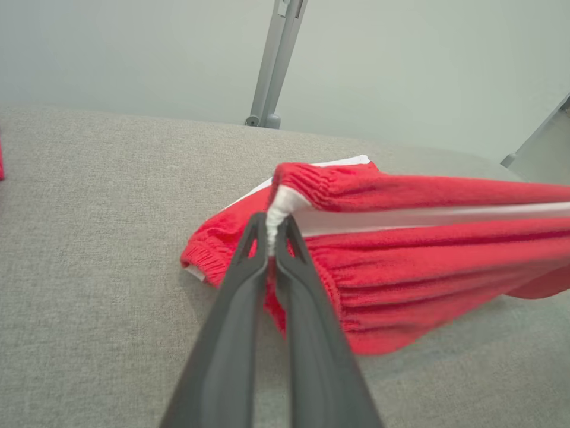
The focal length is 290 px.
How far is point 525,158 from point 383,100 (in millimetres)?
698

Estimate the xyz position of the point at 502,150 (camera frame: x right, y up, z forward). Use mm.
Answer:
(773, 228, 1062)

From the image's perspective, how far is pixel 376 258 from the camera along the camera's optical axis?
5.87 inches

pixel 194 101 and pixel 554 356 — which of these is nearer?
pixel 554 356

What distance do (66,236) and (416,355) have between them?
0.957 ft

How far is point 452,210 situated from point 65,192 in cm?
29.3

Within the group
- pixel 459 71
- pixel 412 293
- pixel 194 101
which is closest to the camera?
pixel 412 293

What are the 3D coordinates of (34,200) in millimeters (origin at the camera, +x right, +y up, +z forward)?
(-211, 11, 223)

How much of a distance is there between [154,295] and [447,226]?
192mm

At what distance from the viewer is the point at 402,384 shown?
0.221m

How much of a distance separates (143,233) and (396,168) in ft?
1.209

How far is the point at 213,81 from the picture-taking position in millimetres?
629

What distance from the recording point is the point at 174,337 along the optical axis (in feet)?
0.623

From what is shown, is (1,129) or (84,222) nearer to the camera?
(84,222)

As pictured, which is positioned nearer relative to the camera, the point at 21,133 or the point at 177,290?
the point at 177,290

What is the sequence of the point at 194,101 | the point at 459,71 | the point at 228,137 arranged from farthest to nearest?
1. the point at 459,71
2. the point at 194,101
3. the point at 228,137

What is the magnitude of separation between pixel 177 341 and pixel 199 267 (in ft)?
0.165

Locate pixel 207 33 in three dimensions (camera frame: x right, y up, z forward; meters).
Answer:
(-0.155, 0.363, 0.555)

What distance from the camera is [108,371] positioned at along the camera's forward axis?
0.166 metres

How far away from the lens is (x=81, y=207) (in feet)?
0.761

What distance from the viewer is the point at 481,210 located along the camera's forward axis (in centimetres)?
16.1

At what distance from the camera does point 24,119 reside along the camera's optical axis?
298 millimetres

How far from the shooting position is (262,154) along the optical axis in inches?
14.54
